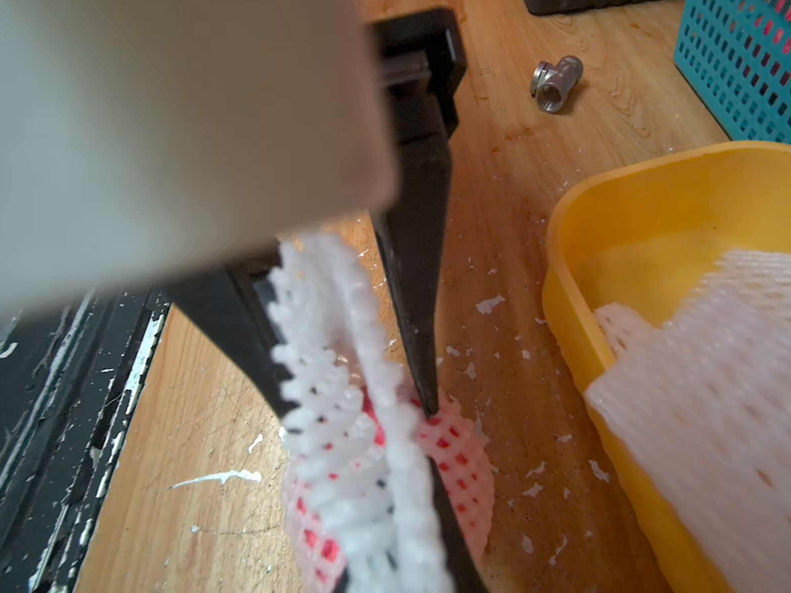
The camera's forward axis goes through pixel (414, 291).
Locate the small metal fitting relative to the gripper fingertips. Express the answer as x, y, z in cm on the camera axes x right, y down, z forward.
[12.6, -21.5, 19.6]
